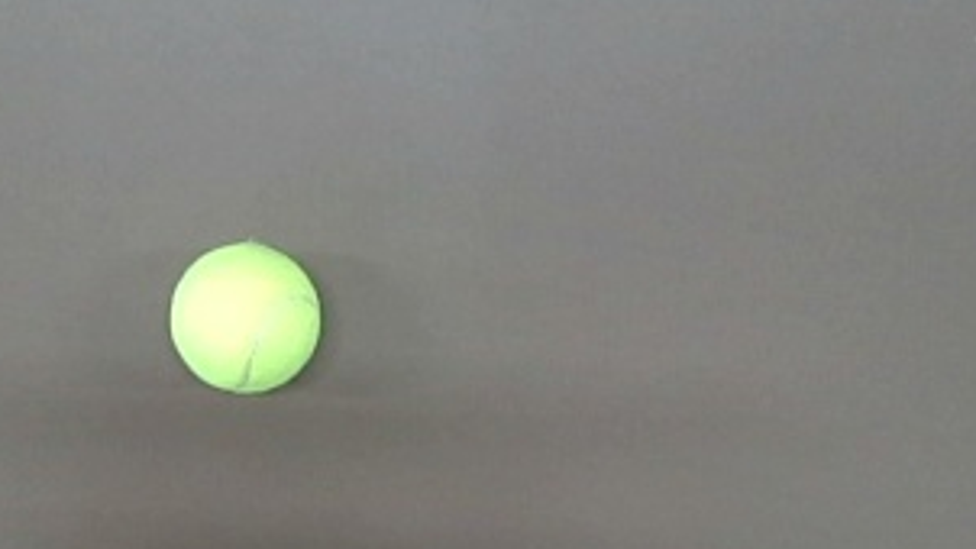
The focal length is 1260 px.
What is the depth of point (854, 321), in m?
0.582
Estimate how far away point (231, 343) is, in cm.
53.2
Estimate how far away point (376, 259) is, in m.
0.580
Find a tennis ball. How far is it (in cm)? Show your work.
Location: (244, 314)
Endpoints: (169, 316), (318, 316)
Span in pixels = 318 - 169 = 149 px
True span: about 6.4 cm
Distance from the camera = focal length * true span / span in pixels = 1260 * 6.4 / 149 = 54.1 cm
